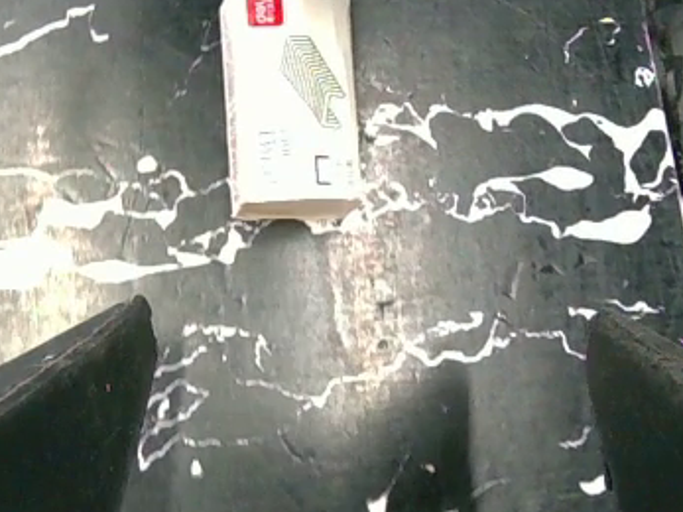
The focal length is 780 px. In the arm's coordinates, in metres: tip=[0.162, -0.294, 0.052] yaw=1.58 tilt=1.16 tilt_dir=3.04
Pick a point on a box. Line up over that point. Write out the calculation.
Box: pixel (286, 0)
Going straight down, the gripper lands at: (328, 352)
Offset right in the picture ≈ -0.016 m
Offset up in the picture ≈ 0.078 m
Picture right, in the arm's axes = (cos(yaw), sin(yaw)) = (cos(1.58), sin(1.58)) = (-0.009, 1.000)
Picture up, in the arm's axes = (-sin(yaw), cos(yaw)) = (-1.000, -0.009)
Move = offset right × picture right + offset up × picture up = -0.016 × (-0.009, 1.000) + 0.078 × (-1.000, -0.009) = (-0.078, -0.017) m
Target = tip + move = (0.162, -0.294) + (-0.078, -0.017) = (0.084, -0.311) m
Length of the move = √((-0.078)² + (-0.017)²) = 0.080 m
Already lined up (within 0.02 m)? 0.080 ≥ 0.02, so no
